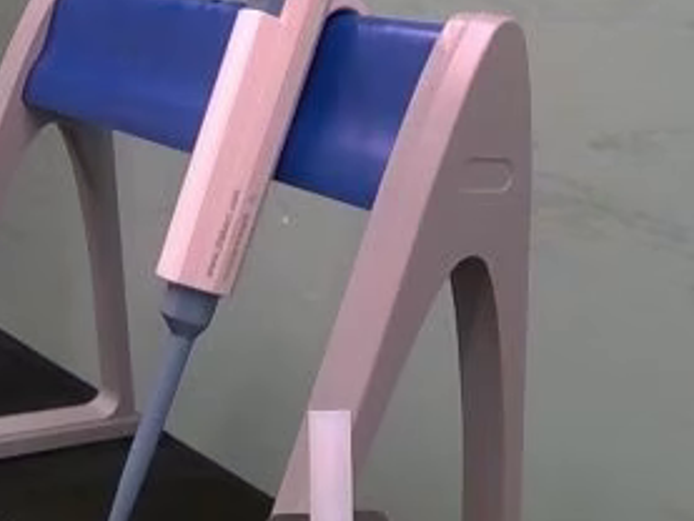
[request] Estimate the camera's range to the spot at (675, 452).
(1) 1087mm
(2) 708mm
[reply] 2
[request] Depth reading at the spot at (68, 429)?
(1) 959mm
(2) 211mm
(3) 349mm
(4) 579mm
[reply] 4
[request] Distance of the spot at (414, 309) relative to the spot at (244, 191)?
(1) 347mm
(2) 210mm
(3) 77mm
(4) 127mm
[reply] 3
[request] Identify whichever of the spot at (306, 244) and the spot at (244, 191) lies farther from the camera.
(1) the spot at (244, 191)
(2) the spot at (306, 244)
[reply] 2
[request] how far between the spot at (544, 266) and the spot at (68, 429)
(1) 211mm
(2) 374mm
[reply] 2
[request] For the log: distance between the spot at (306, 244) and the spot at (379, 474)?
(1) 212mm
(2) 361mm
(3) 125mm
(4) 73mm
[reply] 1
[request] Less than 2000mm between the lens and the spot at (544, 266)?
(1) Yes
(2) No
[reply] 1
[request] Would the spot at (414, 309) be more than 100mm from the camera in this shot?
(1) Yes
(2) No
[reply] 1
